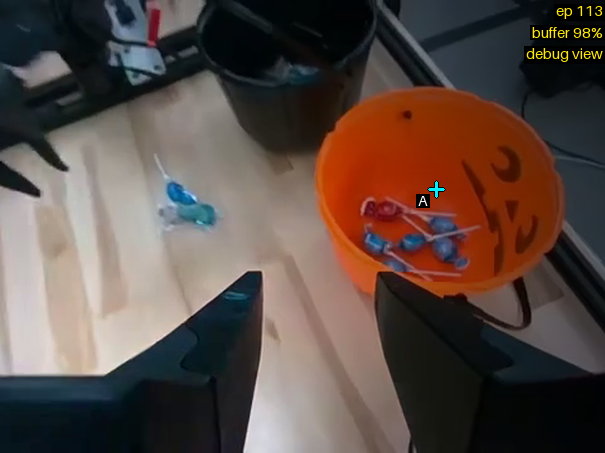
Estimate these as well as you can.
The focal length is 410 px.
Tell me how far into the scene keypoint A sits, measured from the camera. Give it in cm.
42.6cm
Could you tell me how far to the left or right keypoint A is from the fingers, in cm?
14.0cm to the right
